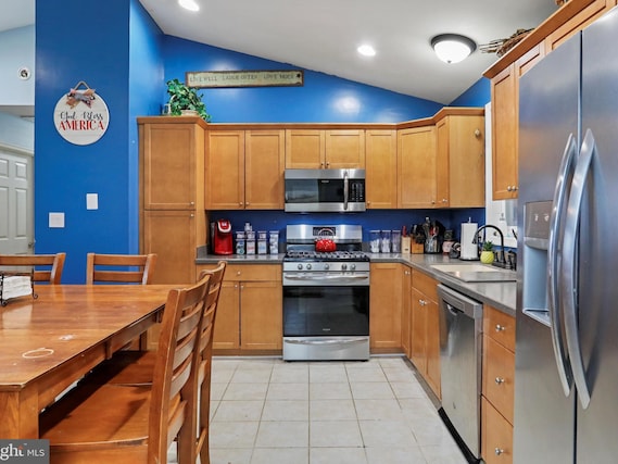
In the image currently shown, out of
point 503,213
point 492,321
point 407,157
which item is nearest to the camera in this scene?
point 492,321

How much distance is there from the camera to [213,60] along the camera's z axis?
429 cm

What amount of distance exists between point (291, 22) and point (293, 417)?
3.03m

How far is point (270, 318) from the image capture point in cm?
367

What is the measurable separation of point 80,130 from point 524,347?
3.56m

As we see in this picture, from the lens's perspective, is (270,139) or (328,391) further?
(270,139)

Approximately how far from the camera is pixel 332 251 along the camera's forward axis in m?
4.11

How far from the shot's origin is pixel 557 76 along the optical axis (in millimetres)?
1183

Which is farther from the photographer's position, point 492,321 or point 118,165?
point 118,165

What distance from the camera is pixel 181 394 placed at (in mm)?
1527

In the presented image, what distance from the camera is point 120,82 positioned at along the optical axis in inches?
134

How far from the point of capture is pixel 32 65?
422cm

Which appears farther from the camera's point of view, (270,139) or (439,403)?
(270,139)

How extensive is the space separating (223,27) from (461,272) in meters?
3.05

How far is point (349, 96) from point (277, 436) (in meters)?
3.35

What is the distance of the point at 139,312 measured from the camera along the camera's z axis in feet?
5.35

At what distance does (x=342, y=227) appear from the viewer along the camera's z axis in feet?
14.1

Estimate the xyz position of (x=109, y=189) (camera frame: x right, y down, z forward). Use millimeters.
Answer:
(-1682, -358, 3430)

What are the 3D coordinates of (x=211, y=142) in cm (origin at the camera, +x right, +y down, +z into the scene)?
(-96, -88, 399)

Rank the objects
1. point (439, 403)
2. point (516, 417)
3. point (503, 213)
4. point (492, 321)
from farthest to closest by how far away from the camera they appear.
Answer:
point (503, 213), point (439, 403), point (492, 321), point (516, 417)

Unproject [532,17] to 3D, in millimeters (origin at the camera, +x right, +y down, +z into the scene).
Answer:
(1372, -1311, 2411)

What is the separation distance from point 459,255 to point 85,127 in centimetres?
342

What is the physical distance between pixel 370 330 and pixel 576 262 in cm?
274
